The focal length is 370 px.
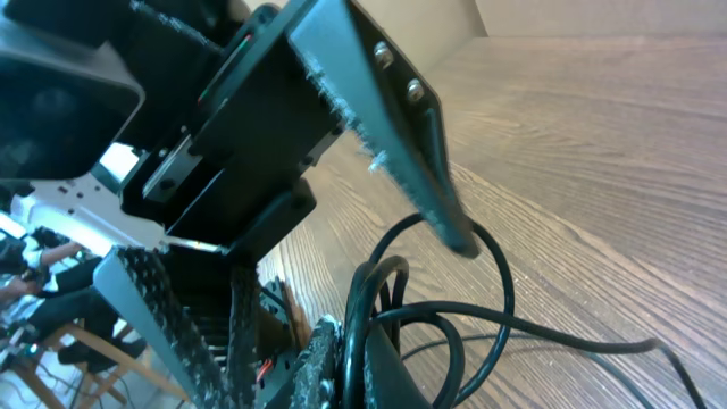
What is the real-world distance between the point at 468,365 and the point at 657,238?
22.5cm

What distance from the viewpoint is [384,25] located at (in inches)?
37.56

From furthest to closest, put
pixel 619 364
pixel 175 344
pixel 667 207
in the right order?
pixel 667 207, pixel 619 364, pixel 175 344

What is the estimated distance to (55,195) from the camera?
351 millimetres

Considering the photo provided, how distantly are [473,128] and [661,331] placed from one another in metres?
0.457

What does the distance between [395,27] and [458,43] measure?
19.6 centimetres

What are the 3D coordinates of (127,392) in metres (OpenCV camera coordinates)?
(-1.342, 1.097, 2.107)

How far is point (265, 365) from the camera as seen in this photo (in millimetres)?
488

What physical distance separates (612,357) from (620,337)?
1.9 centimetres

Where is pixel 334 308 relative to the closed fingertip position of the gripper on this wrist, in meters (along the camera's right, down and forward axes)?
(-0.037, 0.119, 0.439)

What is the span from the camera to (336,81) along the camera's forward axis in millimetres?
97

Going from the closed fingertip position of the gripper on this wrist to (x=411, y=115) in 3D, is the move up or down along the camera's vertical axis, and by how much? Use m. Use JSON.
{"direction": "up", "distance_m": 0.065}

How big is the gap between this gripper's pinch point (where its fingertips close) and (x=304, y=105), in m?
0.083

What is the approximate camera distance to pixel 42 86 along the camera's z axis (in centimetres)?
8.8

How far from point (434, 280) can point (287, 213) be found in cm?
34.4

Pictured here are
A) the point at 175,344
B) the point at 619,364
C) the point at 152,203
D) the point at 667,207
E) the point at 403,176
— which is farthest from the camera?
the point at 667,207

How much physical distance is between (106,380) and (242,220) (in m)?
2.471

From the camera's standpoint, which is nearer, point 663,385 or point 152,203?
point 152,203

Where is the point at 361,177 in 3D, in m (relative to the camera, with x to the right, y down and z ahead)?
(0.003, -0.052, 0.780)

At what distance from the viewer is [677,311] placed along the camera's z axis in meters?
0.307

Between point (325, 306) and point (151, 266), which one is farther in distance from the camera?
point (325, 306)

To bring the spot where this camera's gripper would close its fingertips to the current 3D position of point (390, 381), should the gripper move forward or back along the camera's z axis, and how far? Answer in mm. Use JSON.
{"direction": "back", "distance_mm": 33}

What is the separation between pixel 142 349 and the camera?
1990 millimetres

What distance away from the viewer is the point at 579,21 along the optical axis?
711mm

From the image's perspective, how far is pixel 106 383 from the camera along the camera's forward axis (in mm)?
2009

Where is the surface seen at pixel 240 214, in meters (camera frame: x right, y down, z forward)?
(-0.054, 0.005, 0.165)

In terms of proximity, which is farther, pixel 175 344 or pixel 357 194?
pixel 357 194
